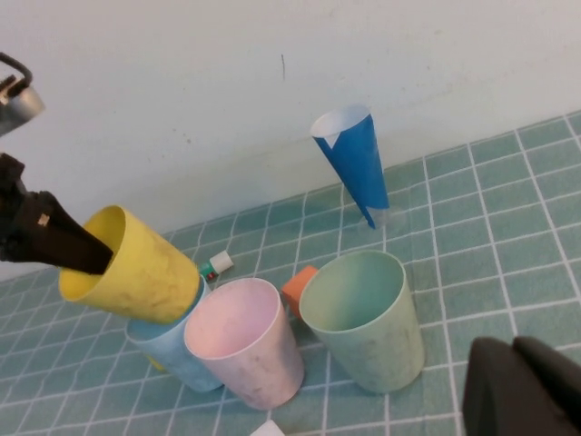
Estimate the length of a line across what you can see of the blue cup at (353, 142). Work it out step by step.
True span: about 9.6 cm
Edge pixels: (333, 111), (387, 196)
Apparent span = sqrt((387 - 333)^2 + (196 - 111)^2) = 101 px
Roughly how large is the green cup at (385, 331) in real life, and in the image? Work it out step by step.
True span: about 9.8 cm
Edge pixels: (329, 264), (419, 372)
Apparent span = sqrt((419 - 329)^2 + (372 - 264)^2) = 141 px
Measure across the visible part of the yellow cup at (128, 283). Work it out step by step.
True span: about 6.6 cm
Edge pixels: (114, 312), (154, 231)
Apparent span = sqrt((154 - 114)^2 + (312 - 231)^2) = 90 px
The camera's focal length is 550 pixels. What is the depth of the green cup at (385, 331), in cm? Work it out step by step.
Distance from the camera = focal length * true span / apparent span = 550 * 9.8 / 141 = 38.2 cm
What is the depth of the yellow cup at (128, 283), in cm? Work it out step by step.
Distance from the camera = focal length * true span / apparent span = 550 * 6.6 / 90 = 40.3 cm
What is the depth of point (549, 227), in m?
0.450
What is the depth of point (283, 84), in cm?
56.9
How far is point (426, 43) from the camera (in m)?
0.526
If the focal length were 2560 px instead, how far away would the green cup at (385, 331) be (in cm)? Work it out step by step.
Distance from the camera = focal length * true span / apparent span = 2560 * 9.8 / 141 = 177.9 cm
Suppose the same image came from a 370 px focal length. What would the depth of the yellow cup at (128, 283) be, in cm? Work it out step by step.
Distance from the camera = focal length * true span / apparent span = 370 * 6.6 / 90 = 27.1 cm
